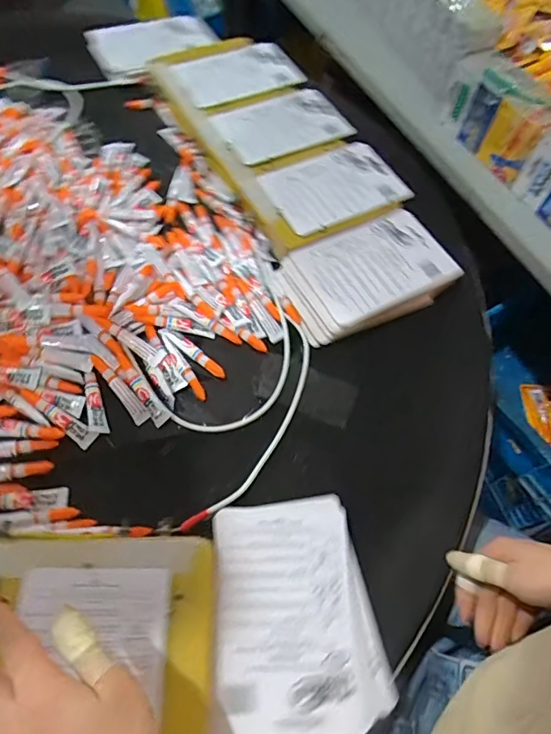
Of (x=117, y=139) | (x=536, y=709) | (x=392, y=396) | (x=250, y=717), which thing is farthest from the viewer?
(x=117, y=139)

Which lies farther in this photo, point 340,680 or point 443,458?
point 443,458

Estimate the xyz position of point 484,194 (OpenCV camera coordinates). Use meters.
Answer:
(0.312, -0.259, 0.708)

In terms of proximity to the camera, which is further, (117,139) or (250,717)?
(117,139)

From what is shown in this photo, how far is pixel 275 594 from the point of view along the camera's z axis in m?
0.386

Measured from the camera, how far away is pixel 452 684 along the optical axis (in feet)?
1.224

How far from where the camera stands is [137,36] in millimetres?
769

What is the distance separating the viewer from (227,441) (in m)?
0.468

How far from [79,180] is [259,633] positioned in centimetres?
56.9

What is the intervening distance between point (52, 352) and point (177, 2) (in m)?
1.899

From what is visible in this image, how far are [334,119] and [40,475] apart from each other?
1.967 ft

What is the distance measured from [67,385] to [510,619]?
0.464 meters

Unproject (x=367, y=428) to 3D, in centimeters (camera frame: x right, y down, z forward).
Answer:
(9.5, 6.4, 48.7)

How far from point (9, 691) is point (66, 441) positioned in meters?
0.226

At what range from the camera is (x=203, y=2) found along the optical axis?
1.662 m

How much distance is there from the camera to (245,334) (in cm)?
52.3

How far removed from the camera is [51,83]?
72.5 centimetres

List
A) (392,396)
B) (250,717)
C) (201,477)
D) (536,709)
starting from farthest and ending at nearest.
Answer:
(392,396) → (201,477) → (250,717) → (536,709)

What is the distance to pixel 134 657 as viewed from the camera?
34.2 centimetres

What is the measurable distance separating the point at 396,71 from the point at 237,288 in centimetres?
53.6

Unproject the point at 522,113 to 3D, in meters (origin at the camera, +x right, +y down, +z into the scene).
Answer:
(0.332, -0.341, 0.637)

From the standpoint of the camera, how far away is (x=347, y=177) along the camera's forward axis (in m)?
0.625

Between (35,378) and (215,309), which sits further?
(215,309)
